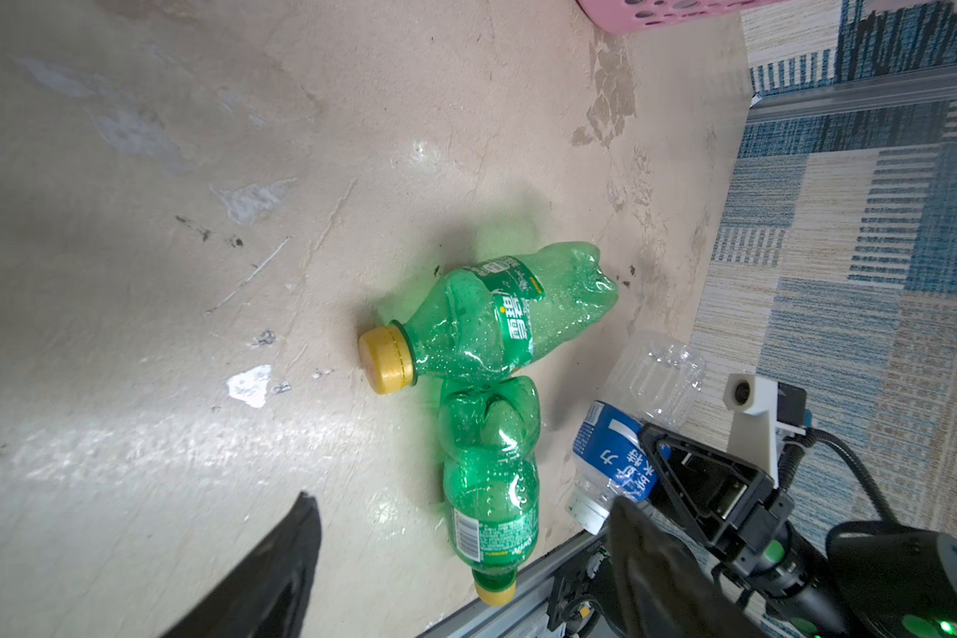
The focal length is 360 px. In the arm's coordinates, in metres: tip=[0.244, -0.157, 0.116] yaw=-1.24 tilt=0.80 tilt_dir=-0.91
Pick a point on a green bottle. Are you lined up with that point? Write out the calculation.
Green bottle: pixel (503, 309)
Going straight down, the gripper lands at: (303, 387)
Error right in the picture ≈ 0.080 m
Error up in the picture ≈ 0.031 m
Picture right, in the arm's axes = (cos(yaw), sin(yaw)) = (cos(-1.24), sin(-1.24)) = (0.325, -0.946)
Picture up, in the arm's axes = (-sin(yaw), cos(yaw)) = (0.946, 0.325)
Move = error right · picture right + error up · picture up = 0.080 · (0.325, -0.946) + 0.031 · (0.946, 0.325) = (0.055, -0.066) m
New position = tip + move = (0.244, -0.157) + (0.055, -0.066) = (0.299, -0.223) m
Length of the move = √(0.055² + (-0.066)²) = 0.086 m
Lined up (within 0.02 m)? 0.086 ≥ 0.02, so no
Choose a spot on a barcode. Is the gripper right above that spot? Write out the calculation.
Barcode: pixel (468, 526)
Going straight down, the gripper lands at: (303, 387)
Error right in the picture ≈ 0.071 m
Error up in the picture ≈ -0.092 m
Picture right, in the arm's axes = (cos(yaw), sin(yaw)) = (cos(-1.24), sin(-1.24)) = (0.325, -0.946)
Picture up, in the arm's axes = (-sin(yaw), cos(yaw)) = (0.946, 0.325)
Move = error right · picture right + error up · picture up = 0.071 · (0.325, -0.946) + (-0.092) · (0.946, 0.325) = (-0.064, -0.097) m
New position = tip + move = (0.244, -0.157) + (-0.064, -0.097) = (0.180, -0.254) m
Length of the move = √((-0.064)² + (-0.097)²) = 0.116 m
Lined up (within 0.02 m)? 0.116 ≥ 0.02, so no
